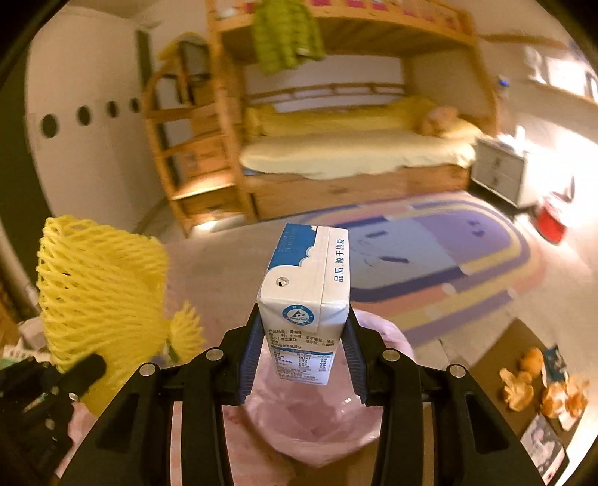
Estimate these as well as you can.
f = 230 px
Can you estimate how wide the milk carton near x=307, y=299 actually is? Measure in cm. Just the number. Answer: 4.0
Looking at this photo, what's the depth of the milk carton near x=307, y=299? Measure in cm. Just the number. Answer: 9.7
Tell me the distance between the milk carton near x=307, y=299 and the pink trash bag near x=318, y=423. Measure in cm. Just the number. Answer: 33.1
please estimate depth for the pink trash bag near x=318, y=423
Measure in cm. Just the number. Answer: 30.4
